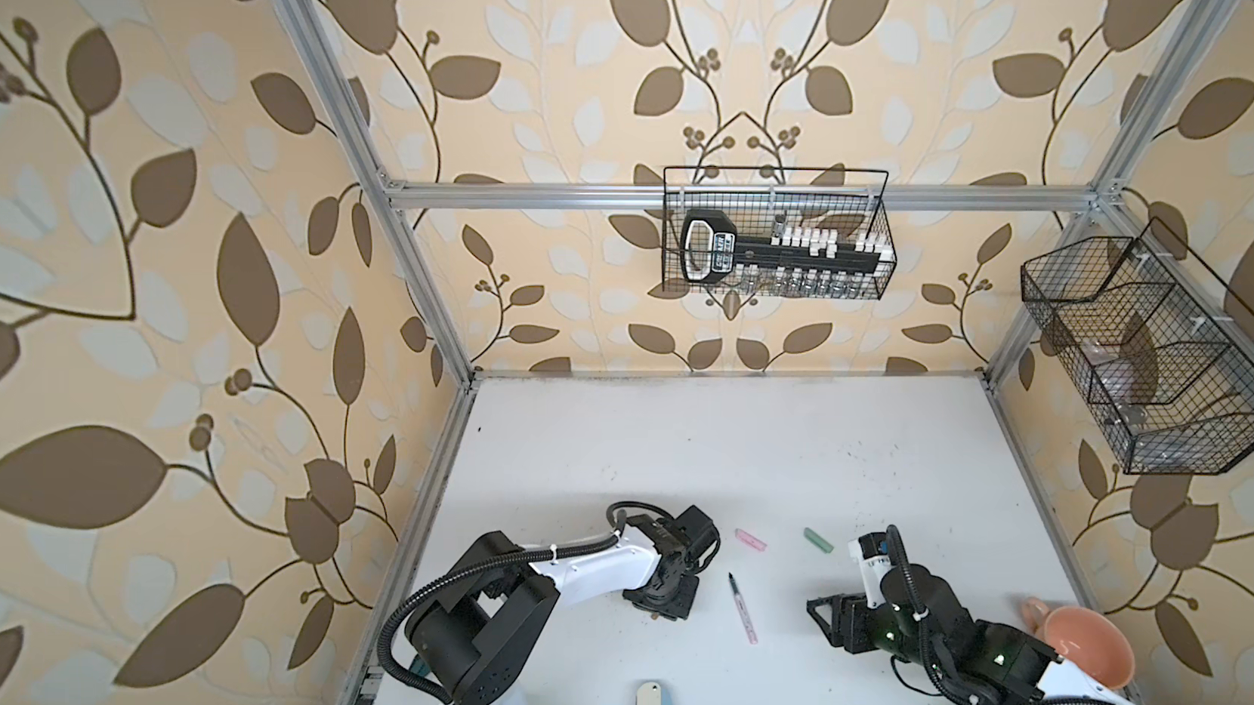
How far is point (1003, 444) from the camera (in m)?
1.104
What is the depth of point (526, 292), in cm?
110.3
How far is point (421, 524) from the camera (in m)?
1.032
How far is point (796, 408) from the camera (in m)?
1.197
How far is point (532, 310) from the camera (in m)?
1.130
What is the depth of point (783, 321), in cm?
114.7
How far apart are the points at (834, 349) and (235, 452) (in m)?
1.024
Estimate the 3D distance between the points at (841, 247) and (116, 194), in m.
0.823
